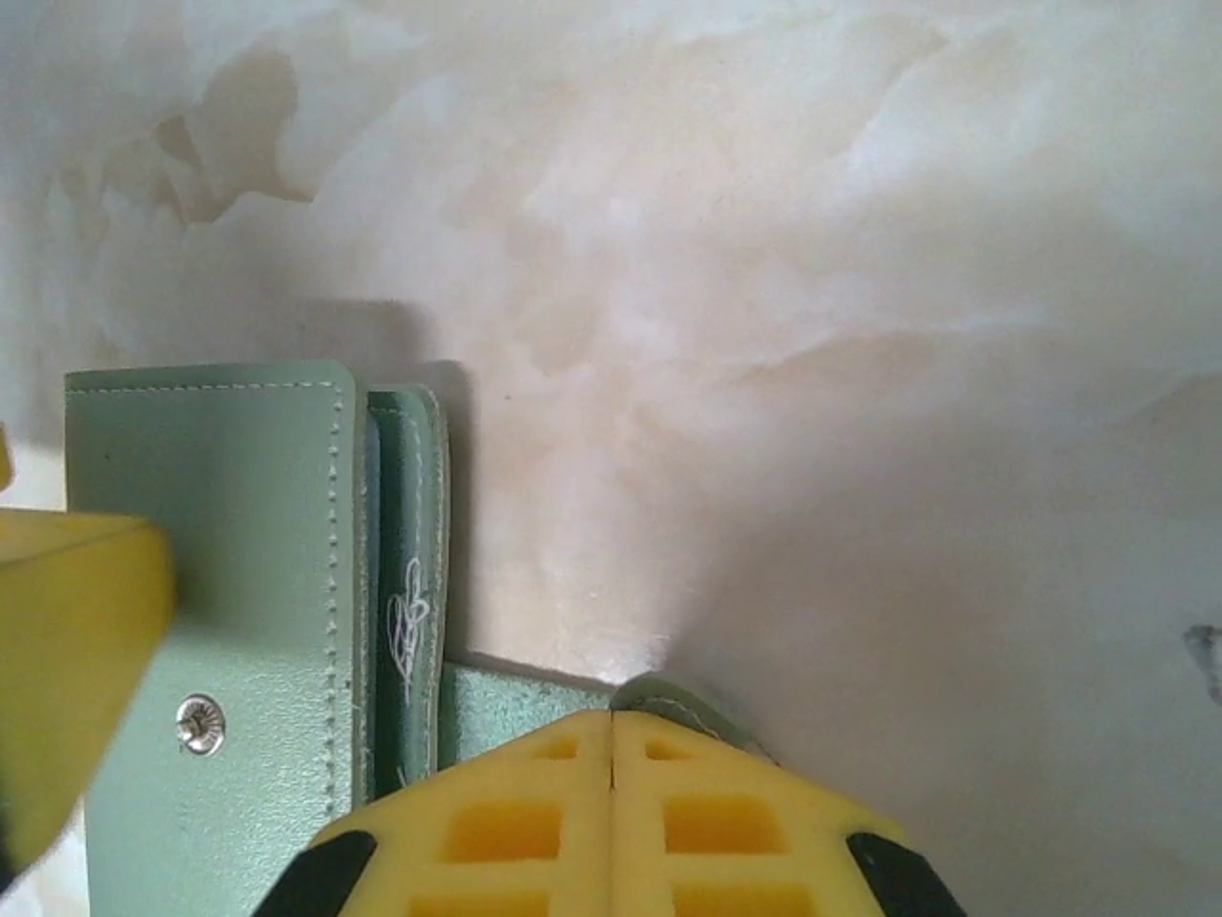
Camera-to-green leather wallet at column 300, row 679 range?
About 103 millimeters
